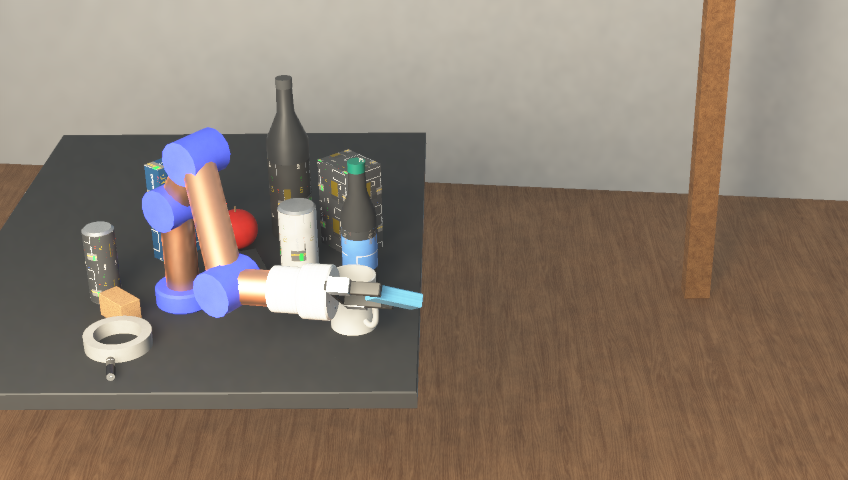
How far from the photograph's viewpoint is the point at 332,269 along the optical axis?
6.683 feet

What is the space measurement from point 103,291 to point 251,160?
66.5 cm

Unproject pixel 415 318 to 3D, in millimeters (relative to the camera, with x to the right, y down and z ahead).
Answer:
(-14, 129, 2257)

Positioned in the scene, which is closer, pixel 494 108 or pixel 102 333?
pixel 102 333

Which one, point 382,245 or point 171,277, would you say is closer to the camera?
point 171,277

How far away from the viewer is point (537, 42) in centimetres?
446.2

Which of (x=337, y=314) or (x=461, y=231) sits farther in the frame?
(x=461, y=231)

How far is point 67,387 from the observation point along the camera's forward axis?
6.834 feet

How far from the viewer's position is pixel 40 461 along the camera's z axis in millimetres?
3293

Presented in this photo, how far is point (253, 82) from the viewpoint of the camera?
4.664 metres

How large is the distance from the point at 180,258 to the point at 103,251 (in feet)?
0.429

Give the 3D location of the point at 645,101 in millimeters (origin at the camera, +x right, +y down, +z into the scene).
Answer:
(723, -452, 4499)

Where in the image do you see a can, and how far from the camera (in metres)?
(298, 232), 2.358 metres

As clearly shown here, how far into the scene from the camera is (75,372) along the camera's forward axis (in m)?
2.122

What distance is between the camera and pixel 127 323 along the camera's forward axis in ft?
7.276

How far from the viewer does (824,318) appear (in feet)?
12.645

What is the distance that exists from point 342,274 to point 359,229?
0.295 feet

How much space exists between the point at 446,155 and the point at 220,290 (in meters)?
2.697
